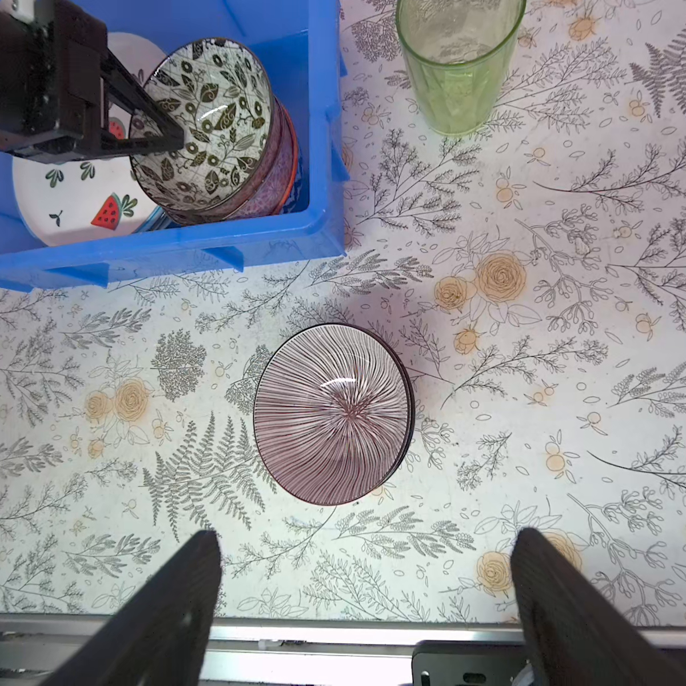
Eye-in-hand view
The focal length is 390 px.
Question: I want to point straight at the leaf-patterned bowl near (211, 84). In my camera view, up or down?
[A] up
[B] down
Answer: A

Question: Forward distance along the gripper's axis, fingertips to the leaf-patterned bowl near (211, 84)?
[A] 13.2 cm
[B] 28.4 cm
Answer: B

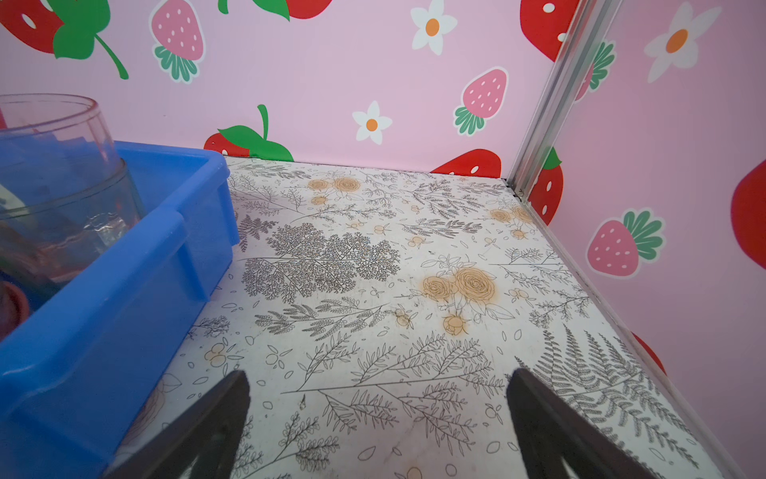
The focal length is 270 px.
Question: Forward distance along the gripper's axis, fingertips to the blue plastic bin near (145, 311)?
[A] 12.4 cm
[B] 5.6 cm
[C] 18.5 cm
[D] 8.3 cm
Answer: B

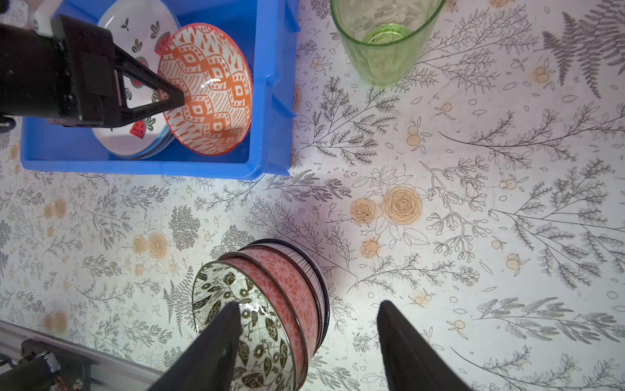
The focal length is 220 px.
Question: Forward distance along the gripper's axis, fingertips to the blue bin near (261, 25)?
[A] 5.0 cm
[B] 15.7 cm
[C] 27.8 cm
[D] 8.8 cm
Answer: B

